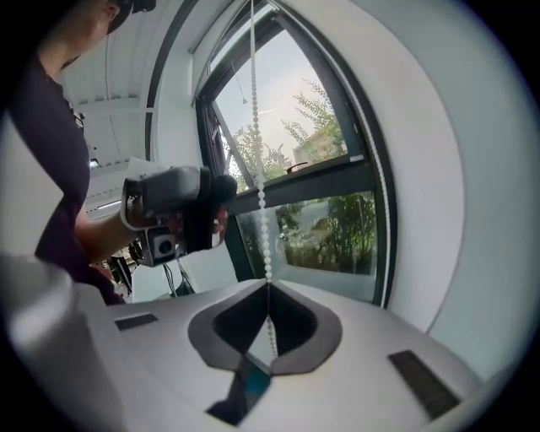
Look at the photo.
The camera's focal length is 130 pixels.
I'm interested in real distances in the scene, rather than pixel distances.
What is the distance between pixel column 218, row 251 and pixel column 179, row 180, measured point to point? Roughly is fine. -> 72 centimeters
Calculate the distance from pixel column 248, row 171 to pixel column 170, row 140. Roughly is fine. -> 49 centimeters
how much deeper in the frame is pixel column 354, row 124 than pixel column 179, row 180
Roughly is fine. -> 17 centimeters
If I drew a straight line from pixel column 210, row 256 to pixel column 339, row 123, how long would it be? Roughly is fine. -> 79 centimeters
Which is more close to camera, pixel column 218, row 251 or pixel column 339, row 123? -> Pixel column 339, row 123
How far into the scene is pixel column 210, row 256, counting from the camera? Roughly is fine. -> 65 centimeters
